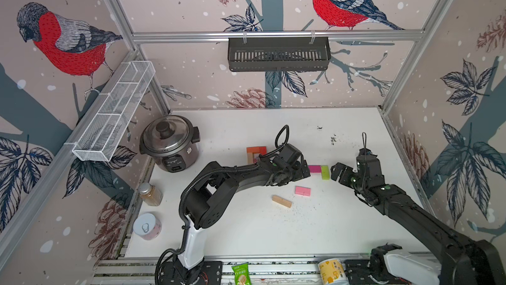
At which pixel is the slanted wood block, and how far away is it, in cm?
(277, 199), 90.6 cm
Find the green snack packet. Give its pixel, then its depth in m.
(242, 271), 0.742 m
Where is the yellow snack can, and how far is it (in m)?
(333, 274), 0.686 m
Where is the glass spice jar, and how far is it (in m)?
(149, 193), 0.843 m
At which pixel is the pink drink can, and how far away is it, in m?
(146, 225), 0.801 m
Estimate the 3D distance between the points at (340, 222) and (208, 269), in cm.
49.7
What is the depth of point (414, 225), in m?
0.521
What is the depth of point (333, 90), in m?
1.200
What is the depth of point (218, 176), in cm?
56.3
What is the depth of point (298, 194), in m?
0.930
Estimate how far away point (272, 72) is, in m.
1.126
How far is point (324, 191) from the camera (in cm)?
93.5
